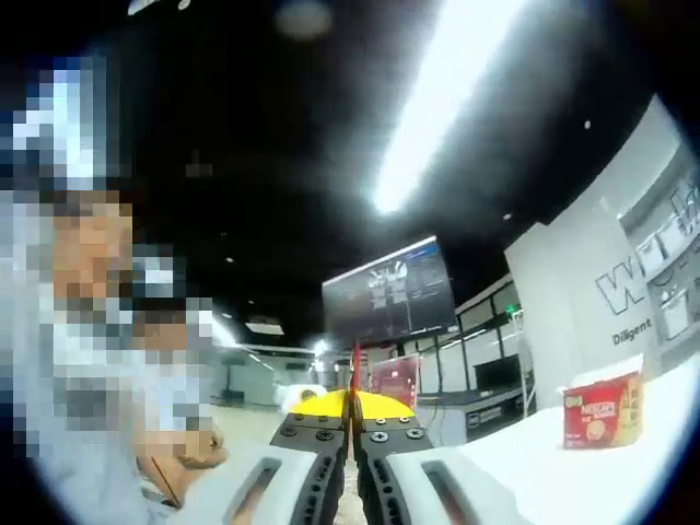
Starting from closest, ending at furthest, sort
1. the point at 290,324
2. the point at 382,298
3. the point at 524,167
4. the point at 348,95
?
the point at 382,298, the point at 348,95, the point at 524,167, the point at 290,324

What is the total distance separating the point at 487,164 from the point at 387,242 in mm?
1482

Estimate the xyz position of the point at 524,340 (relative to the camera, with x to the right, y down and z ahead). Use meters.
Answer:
(1.995, 0.663, 2.075)

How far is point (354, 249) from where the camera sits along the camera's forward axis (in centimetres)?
287.5

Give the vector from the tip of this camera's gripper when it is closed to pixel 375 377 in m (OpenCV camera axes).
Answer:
(0.093, 0.354, 0.815)

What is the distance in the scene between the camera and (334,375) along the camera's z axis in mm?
5382

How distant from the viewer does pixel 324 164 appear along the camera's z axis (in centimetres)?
183.9

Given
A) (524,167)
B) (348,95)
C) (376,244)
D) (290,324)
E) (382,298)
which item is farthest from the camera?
(290,324)

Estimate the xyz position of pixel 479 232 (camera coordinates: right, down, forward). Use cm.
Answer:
(157.7, -62.9, 250.3)

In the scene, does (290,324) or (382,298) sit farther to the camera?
(290,324)

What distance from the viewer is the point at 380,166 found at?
1854 mm

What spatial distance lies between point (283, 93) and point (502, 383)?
3.927 m

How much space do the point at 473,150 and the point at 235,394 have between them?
219.98 inches

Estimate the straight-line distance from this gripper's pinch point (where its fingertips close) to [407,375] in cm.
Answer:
68.1

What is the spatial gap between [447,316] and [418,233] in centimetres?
209.6

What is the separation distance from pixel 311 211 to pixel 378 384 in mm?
1943

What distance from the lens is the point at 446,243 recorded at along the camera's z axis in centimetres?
274.3

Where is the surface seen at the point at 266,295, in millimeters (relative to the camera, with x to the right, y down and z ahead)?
(-1495, 220, 3880)

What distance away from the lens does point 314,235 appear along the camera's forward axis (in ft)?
8.728

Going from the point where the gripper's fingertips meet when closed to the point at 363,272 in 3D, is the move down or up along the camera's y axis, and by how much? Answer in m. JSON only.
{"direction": "up", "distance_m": 0.099}

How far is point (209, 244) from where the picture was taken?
266.2 centimetres

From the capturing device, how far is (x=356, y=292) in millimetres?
984

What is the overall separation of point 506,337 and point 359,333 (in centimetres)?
344.7

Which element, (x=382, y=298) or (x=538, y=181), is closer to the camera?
(x=382, y=298)

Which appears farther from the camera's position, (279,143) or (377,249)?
(377,249)

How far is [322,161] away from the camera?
5.925 ft

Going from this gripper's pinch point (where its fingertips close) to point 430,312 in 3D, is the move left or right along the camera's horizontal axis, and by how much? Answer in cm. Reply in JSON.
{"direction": "right", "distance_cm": 25.0}
